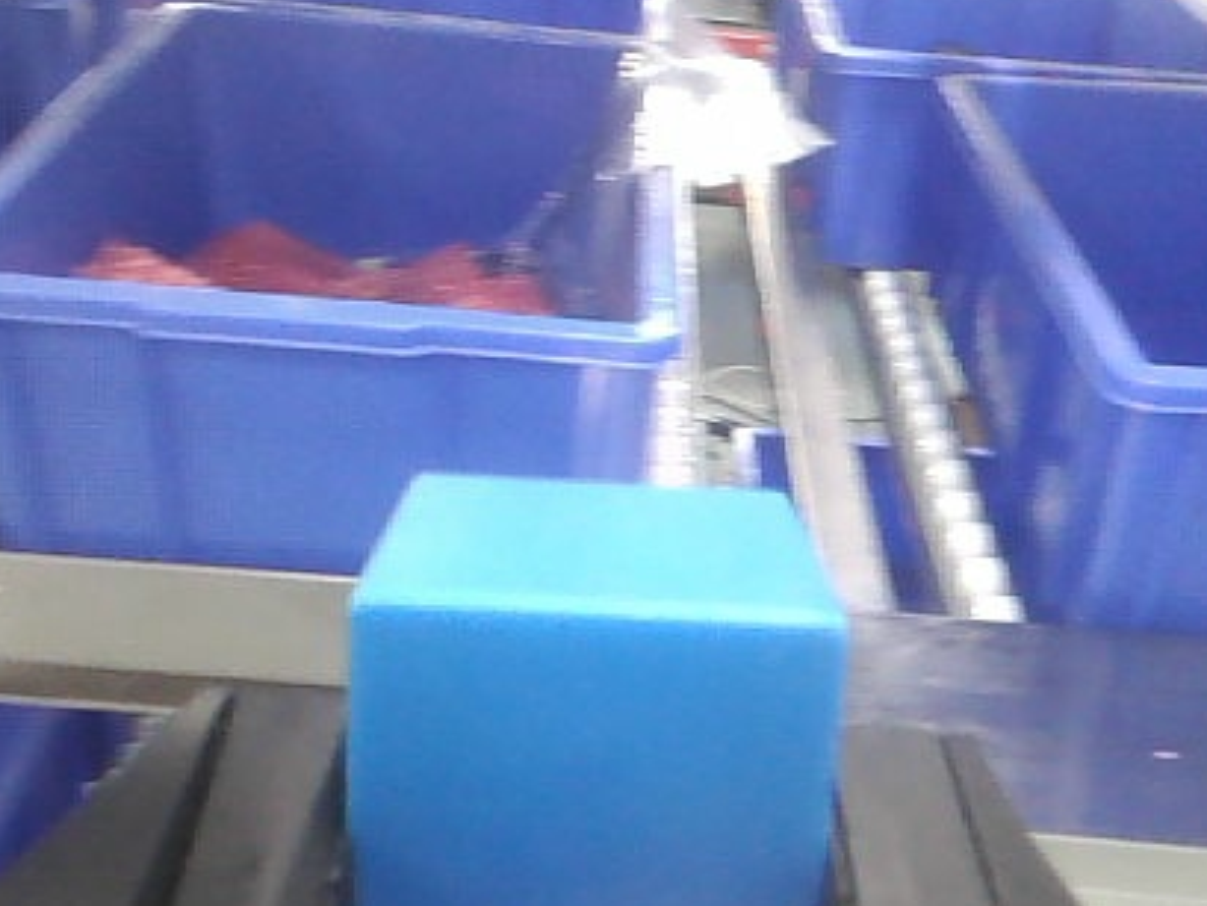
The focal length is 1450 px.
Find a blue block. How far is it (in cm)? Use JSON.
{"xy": [594, 751], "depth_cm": 10.2}
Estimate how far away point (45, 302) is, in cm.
63.3
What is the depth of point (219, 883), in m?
0.094
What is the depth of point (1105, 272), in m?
1.079
